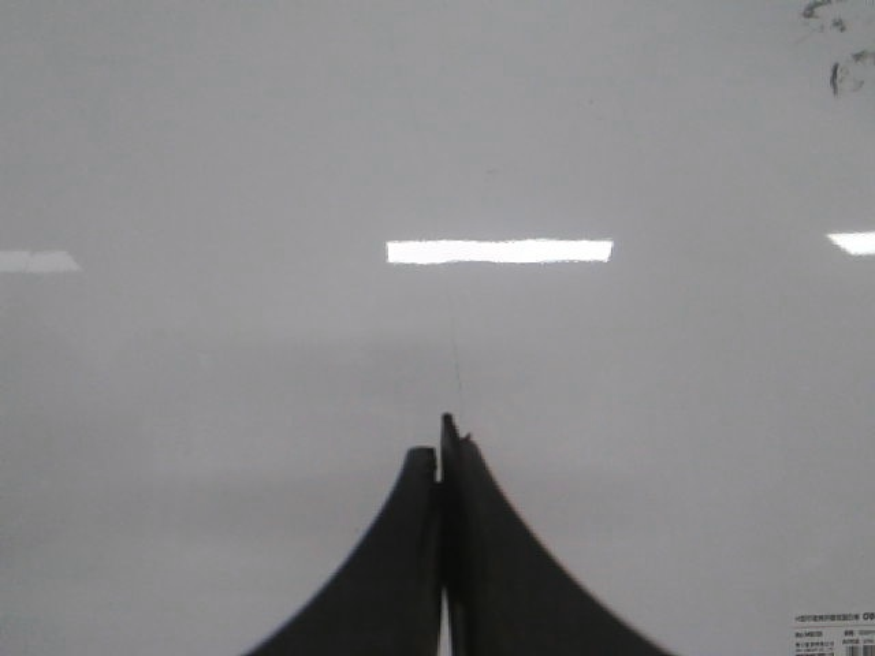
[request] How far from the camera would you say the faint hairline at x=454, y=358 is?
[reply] 29.8cm.
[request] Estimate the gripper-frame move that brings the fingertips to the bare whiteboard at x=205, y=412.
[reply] 10.8cm left, 8.0cm down, 17.4cm forward.
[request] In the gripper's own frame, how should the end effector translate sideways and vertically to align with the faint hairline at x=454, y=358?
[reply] 0.5cm right, 5.3cm down.
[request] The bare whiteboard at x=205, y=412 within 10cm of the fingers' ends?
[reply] No.
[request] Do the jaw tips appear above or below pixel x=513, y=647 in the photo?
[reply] Above.
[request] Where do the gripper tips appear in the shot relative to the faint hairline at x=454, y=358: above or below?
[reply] Below.
